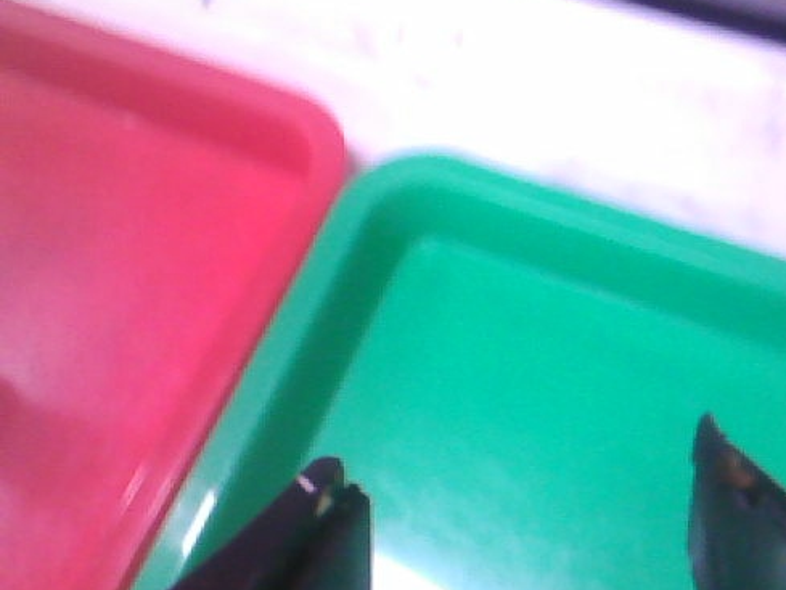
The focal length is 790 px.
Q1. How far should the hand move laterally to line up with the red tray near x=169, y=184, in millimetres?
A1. 155 millimetres to the left, roughly.

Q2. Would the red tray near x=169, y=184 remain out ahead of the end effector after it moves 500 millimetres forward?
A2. No

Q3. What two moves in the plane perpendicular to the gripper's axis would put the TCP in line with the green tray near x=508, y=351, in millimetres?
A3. Move the gripper 5 millimetres to the left and 58 millimetres down.

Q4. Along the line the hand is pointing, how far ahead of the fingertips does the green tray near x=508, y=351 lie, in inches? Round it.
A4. 7 inches ahead.

